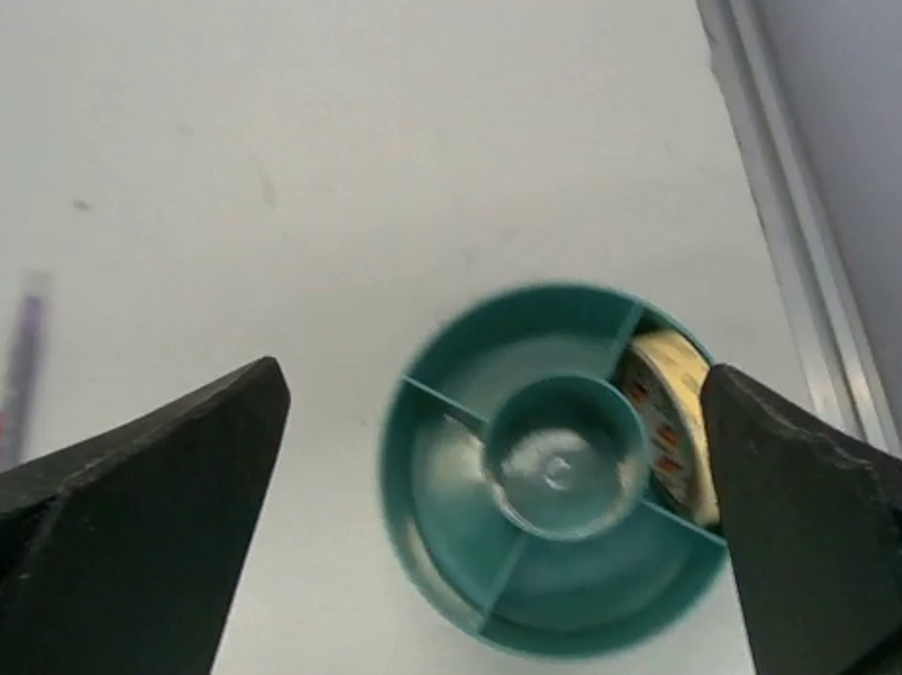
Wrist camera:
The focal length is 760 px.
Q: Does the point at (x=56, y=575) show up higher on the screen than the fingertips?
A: No
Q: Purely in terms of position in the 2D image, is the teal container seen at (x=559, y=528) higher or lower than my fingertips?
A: Lower
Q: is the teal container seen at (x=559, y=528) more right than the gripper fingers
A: Yes
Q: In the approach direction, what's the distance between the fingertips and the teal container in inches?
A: 1.2
